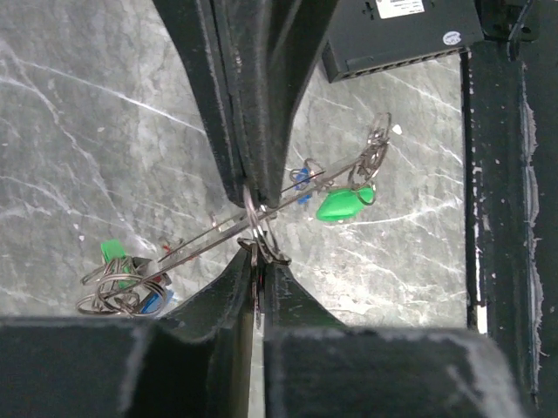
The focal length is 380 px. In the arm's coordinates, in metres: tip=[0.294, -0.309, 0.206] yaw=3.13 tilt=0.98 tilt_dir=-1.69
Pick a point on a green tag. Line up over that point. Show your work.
Green tag: pixel (113, 252)
Spot straight below the gripper: (237, 249)
Offset right in the picture ~ -0.104 m
Offset up in the picture ~ -0.003 m
Picture right, in the arm's axes = (cos(yaw), sin(yaw)) = (cos(3.13), sin(3.13)) = (-1.000, 0.012)
Picture up, in the arm's axes = (-sin(yaw), cos(yaw)) = (-0.012, -1.000)
Move = offset right * picture right + offset up * picture up = -0.104 * (-1.000, 0.012) + (-0.003) * (-0.012, -1.000) = (0.104, 0.002) m
Goal = tip + move = (0.294, -0.309) + (0.104, 0.002) = (0.398, -0.307) m
Length of the move = sqrt(0.104**2 + 0.002**2) = 0.104 m
Lined up before the move (within 0.02 m)? 0.104 >= 0.02, so no
